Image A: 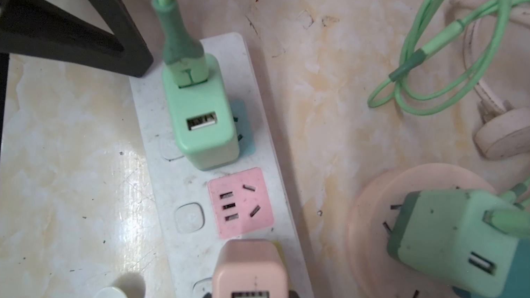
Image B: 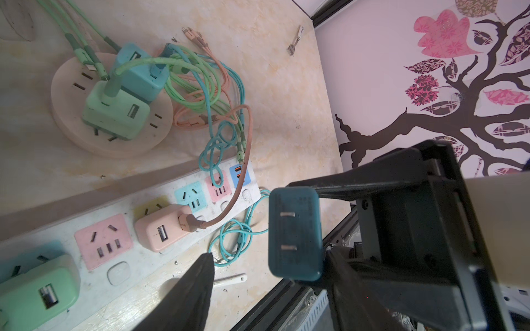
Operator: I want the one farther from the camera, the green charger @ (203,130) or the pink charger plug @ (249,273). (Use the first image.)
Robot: the green charger
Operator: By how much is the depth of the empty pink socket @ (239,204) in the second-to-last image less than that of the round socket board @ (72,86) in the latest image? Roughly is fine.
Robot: 28 millimetres
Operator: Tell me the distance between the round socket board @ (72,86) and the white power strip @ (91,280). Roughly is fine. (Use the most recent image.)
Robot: 161 millimetres
